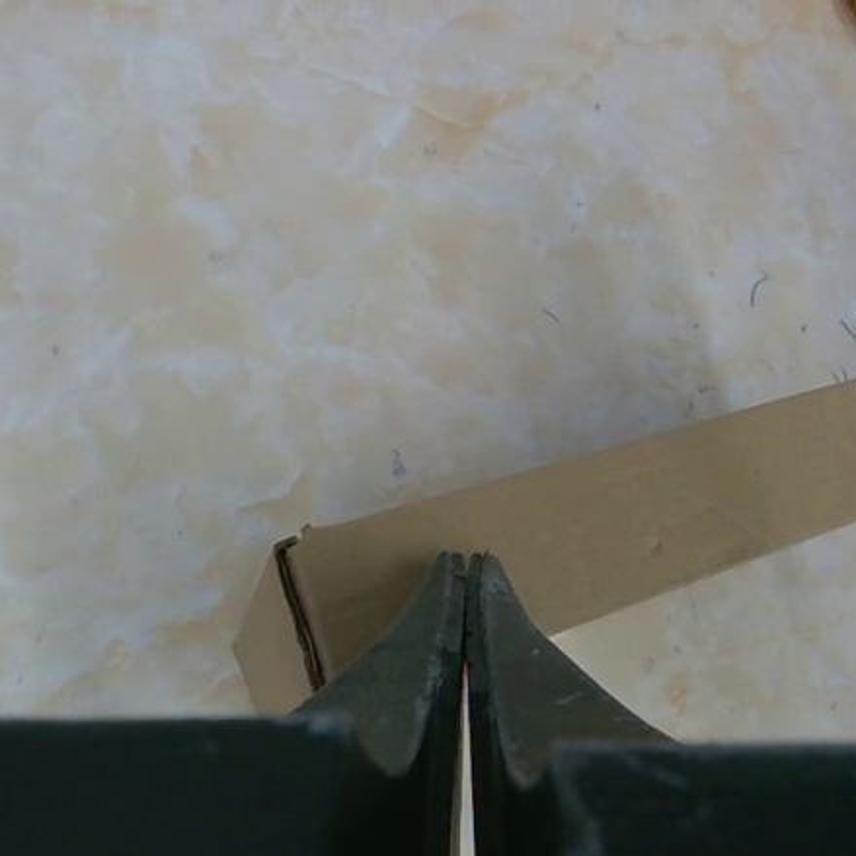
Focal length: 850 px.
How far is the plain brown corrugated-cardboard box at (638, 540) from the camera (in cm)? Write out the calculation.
Real span ≈ 3.1 cm
Edges: (612, 448), (655, 596)
Apparent span = √((655 - 612)² + (596 - 448)²) = 154 px
Depth = focal length × real span / apparent span = 850 × 3.1 / 154 = 17.1 cm
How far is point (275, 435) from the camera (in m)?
0.29
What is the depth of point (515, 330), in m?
0.33
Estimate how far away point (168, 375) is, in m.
0.28
